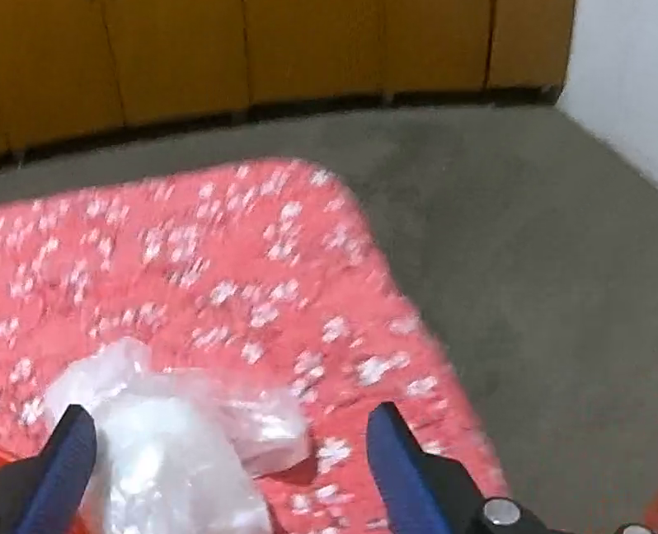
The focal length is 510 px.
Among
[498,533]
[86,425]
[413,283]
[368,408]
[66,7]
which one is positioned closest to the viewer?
[498,533]

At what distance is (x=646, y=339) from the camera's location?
892mm

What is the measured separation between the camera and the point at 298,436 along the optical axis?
15.4 centimetres

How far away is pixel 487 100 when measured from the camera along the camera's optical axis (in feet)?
5.699

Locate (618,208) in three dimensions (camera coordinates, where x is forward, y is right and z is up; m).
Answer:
(1.251, 0.823, 0.168)

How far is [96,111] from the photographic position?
4.349ft

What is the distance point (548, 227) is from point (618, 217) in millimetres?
262

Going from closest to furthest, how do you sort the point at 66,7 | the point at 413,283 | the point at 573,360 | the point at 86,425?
the point at 86,425, the point at 573,360, the point at 413,283, the point at 66,7

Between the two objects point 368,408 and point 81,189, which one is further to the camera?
point 81,189

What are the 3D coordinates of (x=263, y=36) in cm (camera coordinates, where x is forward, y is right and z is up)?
(133.8, -16.5, 66.0)

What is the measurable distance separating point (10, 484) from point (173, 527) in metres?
0.040

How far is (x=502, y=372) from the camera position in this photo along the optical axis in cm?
83.5

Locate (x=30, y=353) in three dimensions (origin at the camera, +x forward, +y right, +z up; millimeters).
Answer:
(193, -130, -38)

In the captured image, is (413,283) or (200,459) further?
(413,283)

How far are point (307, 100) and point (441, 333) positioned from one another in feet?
3.117

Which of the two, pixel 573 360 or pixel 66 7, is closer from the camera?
pixel 573 360

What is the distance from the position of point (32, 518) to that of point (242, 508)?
59mm

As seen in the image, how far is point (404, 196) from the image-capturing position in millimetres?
1231

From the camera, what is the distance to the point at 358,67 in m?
1.479

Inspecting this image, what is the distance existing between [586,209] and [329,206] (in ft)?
3.898

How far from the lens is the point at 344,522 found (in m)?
0.147

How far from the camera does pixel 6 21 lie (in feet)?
3.497

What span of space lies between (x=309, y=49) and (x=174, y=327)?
1365 mm
